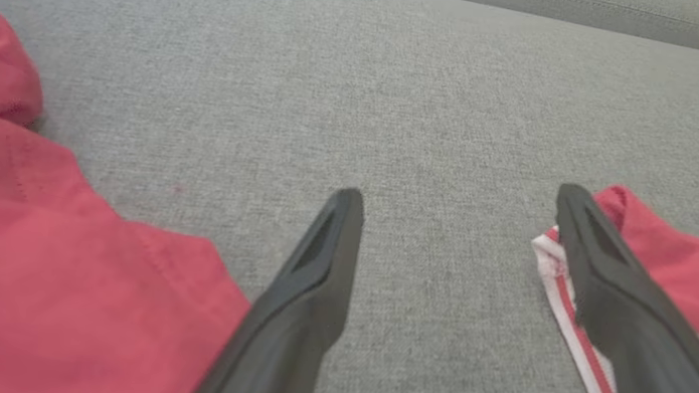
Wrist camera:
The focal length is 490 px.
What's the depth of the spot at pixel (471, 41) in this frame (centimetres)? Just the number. 27.8
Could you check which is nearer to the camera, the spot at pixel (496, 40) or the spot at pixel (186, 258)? spot at pixel (186, 258)
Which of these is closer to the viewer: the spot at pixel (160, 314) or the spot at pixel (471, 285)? spot at pixel (160, 314)
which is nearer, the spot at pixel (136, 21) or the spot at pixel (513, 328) spot at pixel (513, 328)
